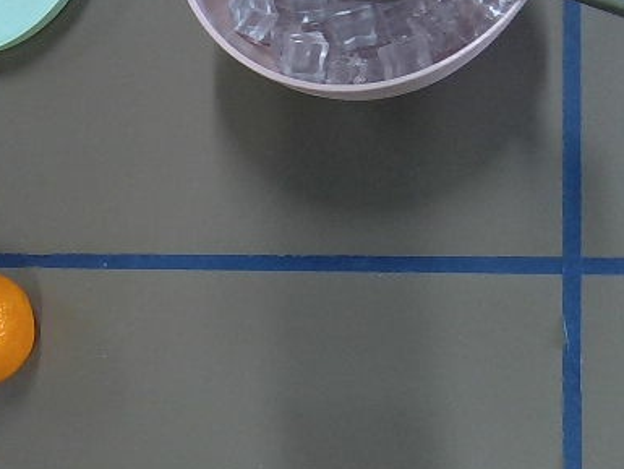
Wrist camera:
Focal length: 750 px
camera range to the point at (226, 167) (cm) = 48.3
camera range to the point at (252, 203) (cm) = 47.6
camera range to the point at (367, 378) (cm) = 44.8
